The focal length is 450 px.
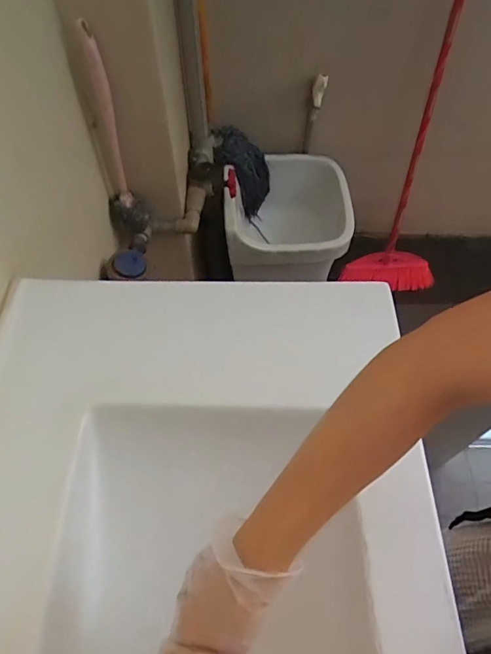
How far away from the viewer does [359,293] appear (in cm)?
55.0

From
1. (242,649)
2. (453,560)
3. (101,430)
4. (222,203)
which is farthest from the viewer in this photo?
(222,203)

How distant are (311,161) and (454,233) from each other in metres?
0.634

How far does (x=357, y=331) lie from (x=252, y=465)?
203 mm

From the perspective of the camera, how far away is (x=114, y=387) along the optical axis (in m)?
0.480

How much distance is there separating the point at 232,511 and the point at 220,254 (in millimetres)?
725

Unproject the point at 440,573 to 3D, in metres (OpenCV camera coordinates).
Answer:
(0.164, 0.208, 0.382)

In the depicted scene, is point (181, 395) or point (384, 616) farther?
point (181, 395)

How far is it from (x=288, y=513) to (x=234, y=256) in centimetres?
86.0

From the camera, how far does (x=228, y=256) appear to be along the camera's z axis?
1.121 m

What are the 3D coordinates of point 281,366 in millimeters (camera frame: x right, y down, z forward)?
(45, 50, 566)

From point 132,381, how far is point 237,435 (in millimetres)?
126

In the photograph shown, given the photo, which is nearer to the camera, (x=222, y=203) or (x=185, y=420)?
(x=185, y=420)

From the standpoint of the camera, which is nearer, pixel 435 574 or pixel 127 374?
pixel 435 574

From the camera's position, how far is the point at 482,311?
0.276 meters

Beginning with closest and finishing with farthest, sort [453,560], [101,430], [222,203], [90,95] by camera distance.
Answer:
1. [101,430]
2. [453,560]
3. [90,95]
4. [222,203]

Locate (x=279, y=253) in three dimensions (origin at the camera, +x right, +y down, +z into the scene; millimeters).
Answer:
(83, -181, 1115)

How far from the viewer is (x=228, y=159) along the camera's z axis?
1136mm

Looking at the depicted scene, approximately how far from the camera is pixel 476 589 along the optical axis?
499mm

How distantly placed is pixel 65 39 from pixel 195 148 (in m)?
0.409

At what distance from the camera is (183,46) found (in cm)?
82.4

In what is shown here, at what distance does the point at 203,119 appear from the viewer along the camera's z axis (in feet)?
3.219

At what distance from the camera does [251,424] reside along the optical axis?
1.565ft
